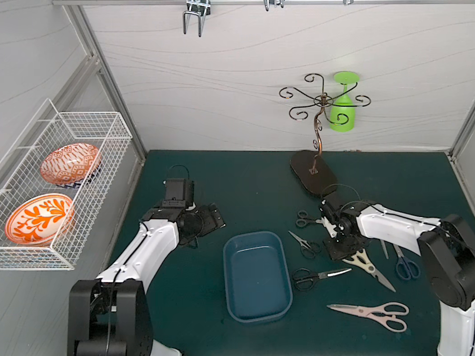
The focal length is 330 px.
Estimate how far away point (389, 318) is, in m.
0.847
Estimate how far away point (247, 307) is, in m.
0.868
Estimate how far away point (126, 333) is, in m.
0.436
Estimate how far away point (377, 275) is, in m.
0.923
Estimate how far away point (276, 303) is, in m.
0.871
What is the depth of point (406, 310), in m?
0.864
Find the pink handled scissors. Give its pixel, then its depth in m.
(394, 321), 0.846 m
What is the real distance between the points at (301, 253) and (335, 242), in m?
0.144
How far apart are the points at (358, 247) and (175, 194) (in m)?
0.461
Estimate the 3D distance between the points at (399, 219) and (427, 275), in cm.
11.4
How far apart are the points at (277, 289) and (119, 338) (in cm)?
50.3
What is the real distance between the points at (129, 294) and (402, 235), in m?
0.454
